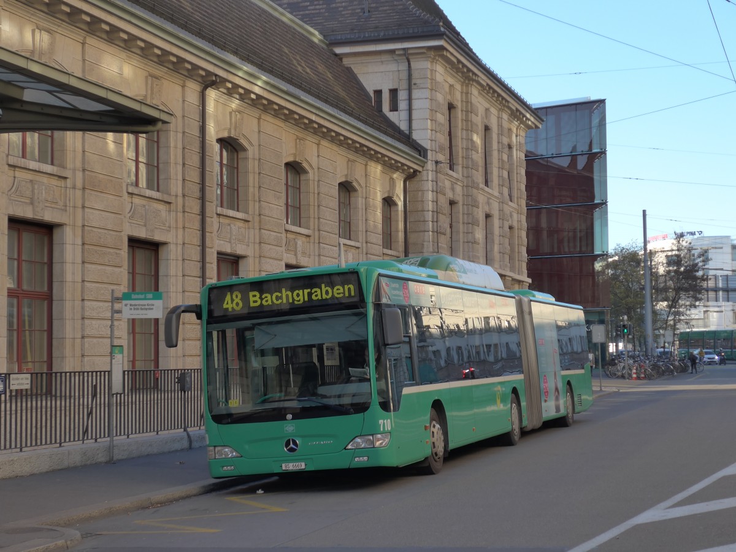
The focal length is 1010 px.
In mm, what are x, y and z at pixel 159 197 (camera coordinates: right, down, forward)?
(-4464, -1690, 21547)

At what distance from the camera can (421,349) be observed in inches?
553

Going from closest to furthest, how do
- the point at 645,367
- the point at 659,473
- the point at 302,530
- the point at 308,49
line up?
the point at 302,530 < the point at 659,473 < the point at 308,49 < the point at 645,367

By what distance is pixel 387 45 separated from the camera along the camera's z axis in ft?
118

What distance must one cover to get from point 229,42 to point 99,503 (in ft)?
53.2

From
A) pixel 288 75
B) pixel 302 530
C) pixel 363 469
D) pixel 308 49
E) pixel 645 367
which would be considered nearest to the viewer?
pixel 302 530

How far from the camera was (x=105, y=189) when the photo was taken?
1970 centimetres

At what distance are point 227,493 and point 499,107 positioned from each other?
33.0 m

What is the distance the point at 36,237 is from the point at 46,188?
3.20ft

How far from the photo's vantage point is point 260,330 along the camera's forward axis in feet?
42.4

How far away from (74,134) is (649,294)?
4162cm

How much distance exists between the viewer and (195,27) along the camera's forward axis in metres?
23.4

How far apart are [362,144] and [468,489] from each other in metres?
20.0

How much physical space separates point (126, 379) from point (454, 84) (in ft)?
79.3

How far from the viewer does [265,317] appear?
12914 millimetres

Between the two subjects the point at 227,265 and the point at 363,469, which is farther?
the point at 227,265

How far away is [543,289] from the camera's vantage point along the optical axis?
6606 centimetres

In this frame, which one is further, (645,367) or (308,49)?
(645,367)

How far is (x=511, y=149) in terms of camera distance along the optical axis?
45.9m

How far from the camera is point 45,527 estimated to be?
10.1 m

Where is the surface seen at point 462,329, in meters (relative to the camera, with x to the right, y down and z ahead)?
(1.52, 0.86, 16.08)

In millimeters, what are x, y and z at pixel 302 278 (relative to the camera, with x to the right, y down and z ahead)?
(-840, 35, 12922)

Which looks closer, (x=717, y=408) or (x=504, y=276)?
(x=717, y=408)
